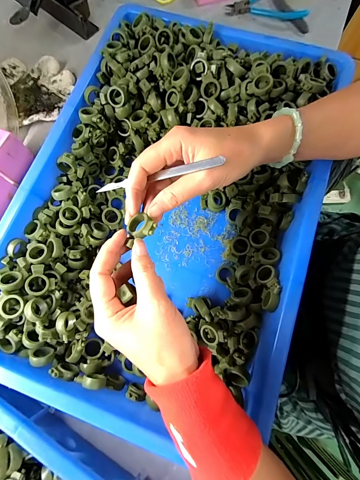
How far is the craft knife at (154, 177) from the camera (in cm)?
24.1
